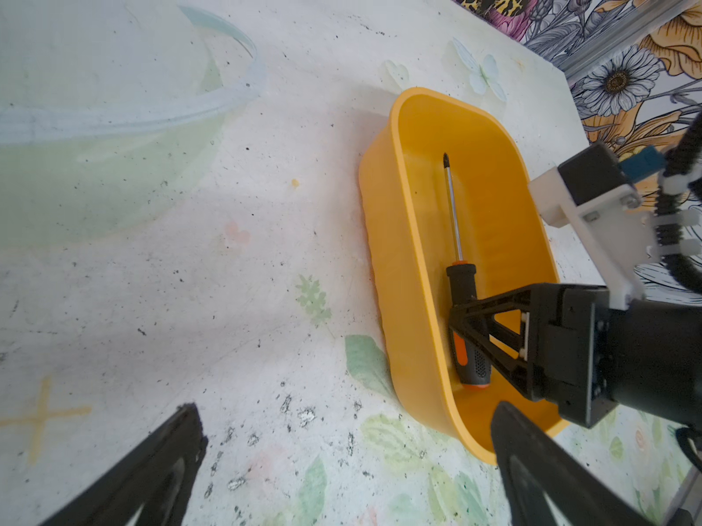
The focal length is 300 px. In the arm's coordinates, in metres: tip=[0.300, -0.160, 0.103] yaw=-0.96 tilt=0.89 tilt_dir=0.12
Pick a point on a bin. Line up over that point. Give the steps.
Bin: pixel (398, 273)
Where the gripper would land: (269, 389)
Error right in the image ≈ 0.071 m
Error up in the image ≈ 0.069 m
Image right, in the arm's axes = (cos(yaw), sin(yaw)) = (cos(-0.96), sin(-0.96)) = (0.574, -0.819)
Image up, in the arm's axes = (-sin(yaw), cos(yaw)) = (0.819, 0.574)
Move = error right × image right + error up × image up = 0.071 × (0.574, -0.819) + 0.069 × (0.819, 0.574) = (0.097, -0.019) m
New position = tip + move = (0.300, -0.160) + (0.097, -0.019) = (0.397, -0.179) m
Length of the move = √(0.097² + (-0.019)²) = 0.099 m
Already lined up (within 0.02 m)? 0.099 ≥ 0.02, so no
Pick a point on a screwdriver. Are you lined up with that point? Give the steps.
Screwdriver: pixel (461, 282)
Where the gripper would land: (269, 389)
Error right in the image ≈ 0.161 m
Error up in the image ≈ 0.075 m
Image right, in the arm's axes = (cos(yaw), sin(yaw)) = (cos(-0.96), sin(-0.96)) = (0.574, -0.819)
Image up, in the arm's axes = (-sin(yaw), cos(yaw)) = (0.819, 0.574)
Move = error right × image right + error up × image up = 0.161 × (0.574, -0.819) + 0.075 × (0.819, 0.574) = (0.154, -0.089) m
New position = tip + move = (0.300, -0.160) + (0.154, -0.089) = (0.454, -0.249) m
Length of the move = √(0.154² + (-0.089)²) = 0.178 m
Lined up (within 0.02 m)? 0.178 ≥ 0.02, so no
